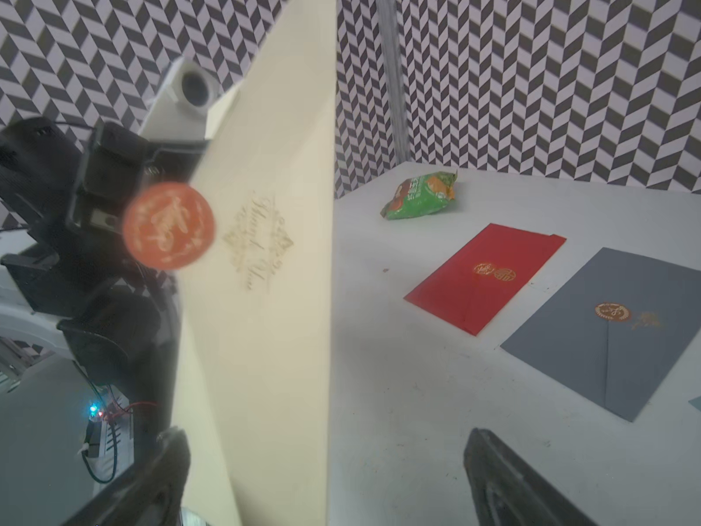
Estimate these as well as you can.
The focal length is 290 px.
From the envelope at (606, 336), is the gripper toward the left or right edge of the image?
A: left
B: right

A

Could the fingertips reach the gold seal at (612, 311) by traveling at most 0.2 m in a straight line?
A: Yes
B: No

B

